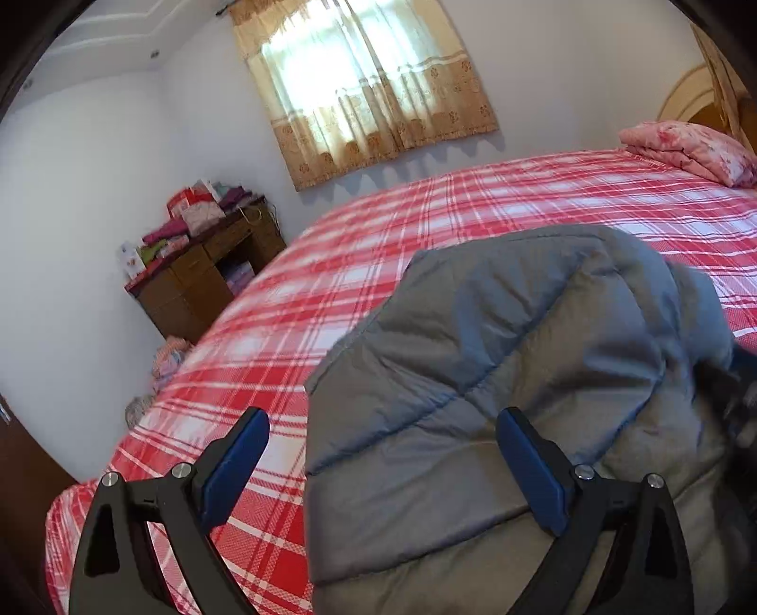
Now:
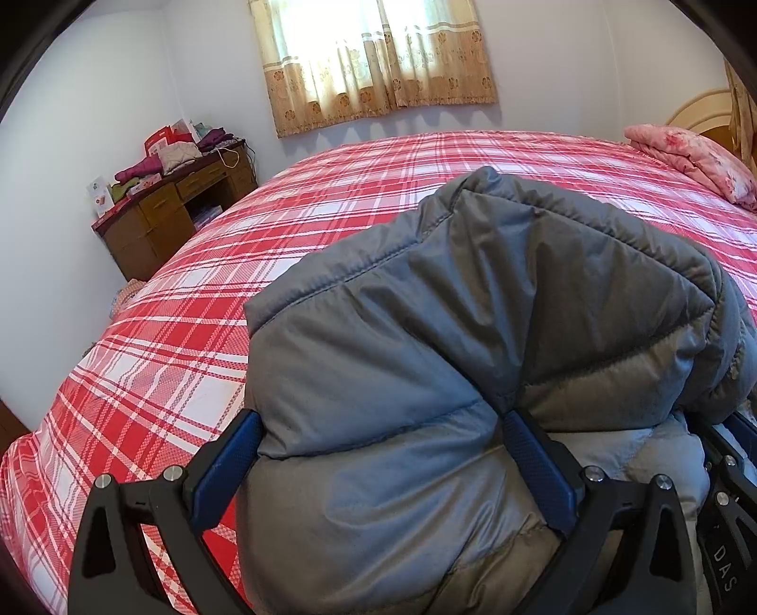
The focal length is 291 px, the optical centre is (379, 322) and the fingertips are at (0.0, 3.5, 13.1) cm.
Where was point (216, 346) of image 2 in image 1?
[278, 409]
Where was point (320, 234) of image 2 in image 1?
[353, 303]
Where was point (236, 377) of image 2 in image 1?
[300, 434]
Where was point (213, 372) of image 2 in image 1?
[280, 431]
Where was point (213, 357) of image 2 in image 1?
[277, 418]
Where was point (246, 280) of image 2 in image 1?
[296, 350]
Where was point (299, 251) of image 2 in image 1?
[338, 321]
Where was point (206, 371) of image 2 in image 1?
[274, 430]
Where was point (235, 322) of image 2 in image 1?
[293, 388]
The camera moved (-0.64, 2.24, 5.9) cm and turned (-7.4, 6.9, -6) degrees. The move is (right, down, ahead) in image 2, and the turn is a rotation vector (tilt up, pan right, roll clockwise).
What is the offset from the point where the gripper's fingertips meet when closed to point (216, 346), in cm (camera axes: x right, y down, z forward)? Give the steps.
Same point in image 1: (278, 409)
Lens distortion: too large to triangulate
Estimated depth: about 22.9 cm
Right of the camera: about -14.5 cm
Down from the camera: about 2.2 cm
From the fingertips = (right, down, depth) - fingertips = (-14.5, 2.2, 22.9) - (0.0, 3.5, 13.1) = (-14.5, -1.3, 9.8) cm
Is that point where the fingertips would close? no
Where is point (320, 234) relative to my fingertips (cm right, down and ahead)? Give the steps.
Same point in image 1: (353, 303)
Lens distortion: too large to triangulate
Estimated depth: about 34.6 cm
Right of the camera: about -7.4 cm
Down from the camera: about -10.9 cm
From the fingertips = (right, down, depth) - fingertips = (-7.4, -10.9, 34.6) - (0.0, 3.5, 13.1) = (-7.4, -14.4, 21.5) cm
Is that point where the fingertips would close? no
